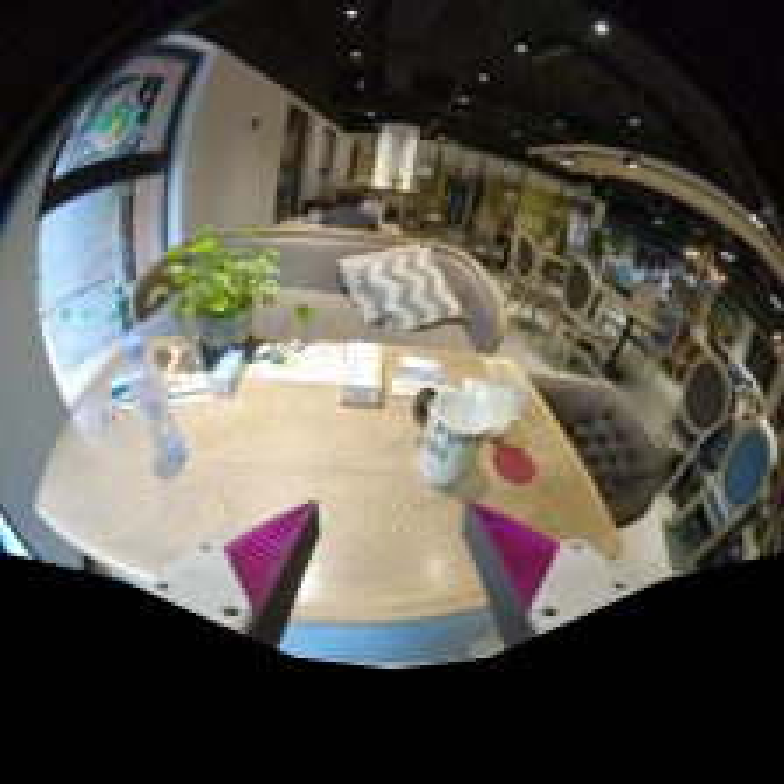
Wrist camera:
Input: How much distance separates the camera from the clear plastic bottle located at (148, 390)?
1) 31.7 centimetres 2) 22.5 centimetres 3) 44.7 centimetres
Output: 1
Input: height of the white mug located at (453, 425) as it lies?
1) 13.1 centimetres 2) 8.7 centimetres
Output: 1
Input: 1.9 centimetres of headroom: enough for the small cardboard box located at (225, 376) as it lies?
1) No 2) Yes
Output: 1
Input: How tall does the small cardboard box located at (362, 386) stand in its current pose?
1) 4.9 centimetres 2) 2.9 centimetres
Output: 1
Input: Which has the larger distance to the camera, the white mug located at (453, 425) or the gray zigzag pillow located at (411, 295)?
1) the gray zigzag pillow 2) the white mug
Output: 1
